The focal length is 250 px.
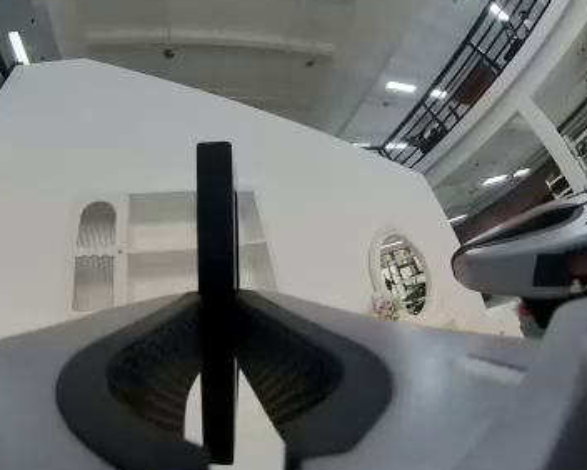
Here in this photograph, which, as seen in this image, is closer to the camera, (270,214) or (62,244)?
(62,244)

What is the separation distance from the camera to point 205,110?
1.808m

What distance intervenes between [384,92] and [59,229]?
5305 mm

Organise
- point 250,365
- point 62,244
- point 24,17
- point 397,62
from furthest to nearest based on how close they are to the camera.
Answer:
point 397,62
point 24,17
point 62,244
point 250,365

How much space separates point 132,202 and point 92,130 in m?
0.846

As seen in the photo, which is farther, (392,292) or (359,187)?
(359,187)

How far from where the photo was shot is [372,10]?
2.866 metres

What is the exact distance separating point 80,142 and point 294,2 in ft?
11.689

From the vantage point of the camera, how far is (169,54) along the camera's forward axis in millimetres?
2845

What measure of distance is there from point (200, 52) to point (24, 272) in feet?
12.426

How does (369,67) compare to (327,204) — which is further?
(369,67)

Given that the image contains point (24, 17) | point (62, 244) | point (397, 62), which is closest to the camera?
point (62, 244)

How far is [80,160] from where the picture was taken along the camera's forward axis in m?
1.210

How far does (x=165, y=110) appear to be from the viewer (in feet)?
5.432

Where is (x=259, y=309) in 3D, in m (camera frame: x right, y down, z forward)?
(-0.013, 0.030, 0.104)

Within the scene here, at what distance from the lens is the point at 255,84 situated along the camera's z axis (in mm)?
3897

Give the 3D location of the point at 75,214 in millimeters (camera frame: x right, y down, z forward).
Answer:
(-1021, -47, 919)

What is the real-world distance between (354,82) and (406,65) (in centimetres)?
98.0

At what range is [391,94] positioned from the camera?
4457 mm

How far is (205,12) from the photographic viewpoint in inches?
98.10

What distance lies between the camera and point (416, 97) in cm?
458.4

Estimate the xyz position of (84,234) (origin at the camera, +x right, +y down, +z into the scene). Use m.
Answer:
(-0.954, 0.047, 0.926)

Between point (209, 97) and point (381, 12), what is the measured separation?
3142mm
